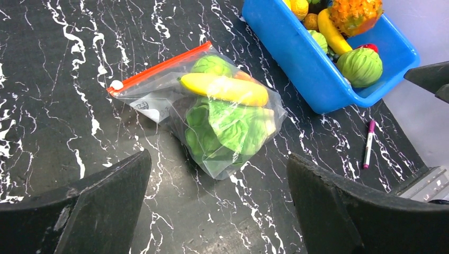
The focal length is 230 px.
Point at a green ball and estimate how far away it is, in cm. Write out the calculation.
Pixel: (210, 63)
Opposite edges: (195, 63), (230, 67)
Size in the image = sqrt((230 - 195)^2 + (67 - 63)^2) = 35 px
True size ≈ 5.9 cm
Depth = focal length * true size / size in the image = 230 * 5.9 / 35 = 38.8 cm
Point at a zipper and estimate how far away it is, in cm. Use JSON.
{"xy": [131, 81], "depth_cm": 34.2}
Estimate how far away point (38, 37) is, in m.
0.40
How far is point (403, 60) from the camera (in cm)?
56.0
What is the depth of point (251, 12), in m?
0.54
